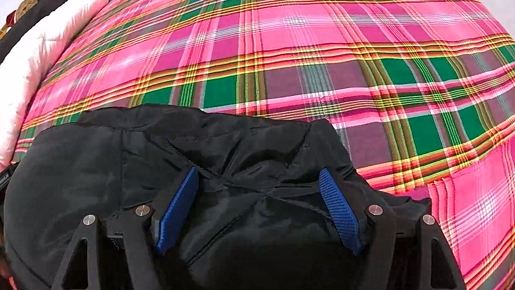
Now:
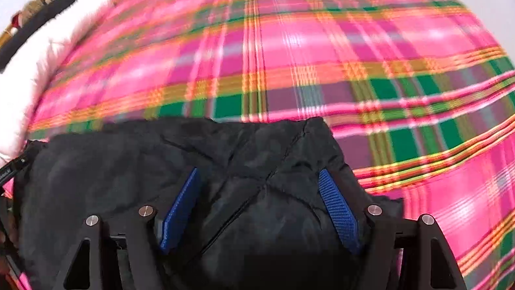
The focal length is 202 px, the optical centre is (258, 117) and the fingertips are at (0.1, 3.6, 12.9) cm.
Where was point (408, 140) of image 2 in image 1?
[429, 128]
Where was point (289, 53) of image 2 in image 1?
[291, 35]
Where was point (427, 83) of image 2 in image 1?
[442, 68]
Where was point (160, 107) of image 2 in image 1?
[147, 93]
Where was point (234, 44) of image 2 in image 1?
[228, 28]
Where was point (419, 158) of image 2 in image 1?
[443, 150]
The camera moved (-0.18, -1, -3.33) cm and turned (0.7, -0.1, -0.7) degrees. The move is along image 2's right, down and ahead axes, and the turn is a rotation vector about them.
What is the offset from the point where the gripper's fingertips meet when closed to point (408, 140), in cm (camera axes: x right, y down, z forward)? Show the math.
Same point in image 1: (429, 128)
Lens distortion: too large to triangulate
Depth: about 17.1 cm
Right of the camera: about 16.0 cm
Down from the camera: about 2.4 cm
Offset = (right, down, depth) - fingertips = (16.0, 2.4, 17.1) - (0.1, 3.6, 12.9) = (15.9, -1.2, 4.2) cm
Would the fingertips close on that exact spot? no
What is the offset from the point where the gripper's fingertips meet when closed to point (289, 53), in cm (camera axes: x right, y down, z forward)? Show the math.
Same point in image 1: (291, 35)
Lens distortion: too large to triangulate
Depth: about 26.8 cm
Right of the camera: about 4.4 cm
Down from the camera: about -9.0 cm
Offset = (right, down, depth) - fingertips = (4.4, -9.0, 26.8) - (0.1, 3.6, 12.9) = (4.3, -12.6, 13.9) cm
Would the fingertips close on that exact spot? no
